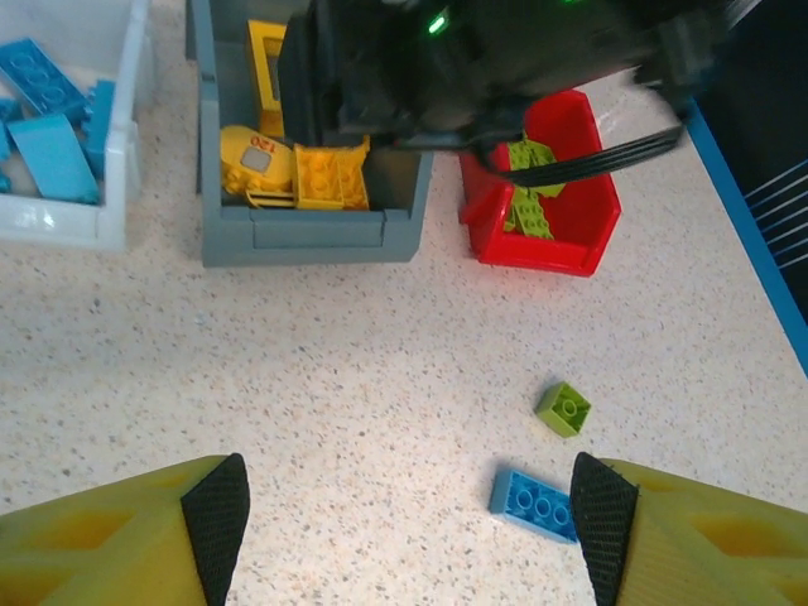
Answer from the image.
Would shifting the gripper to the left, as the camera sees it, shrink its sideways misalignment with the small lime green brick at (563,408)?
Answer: no
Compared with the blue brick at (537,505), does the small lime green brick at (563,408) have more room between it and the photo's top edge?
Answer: no
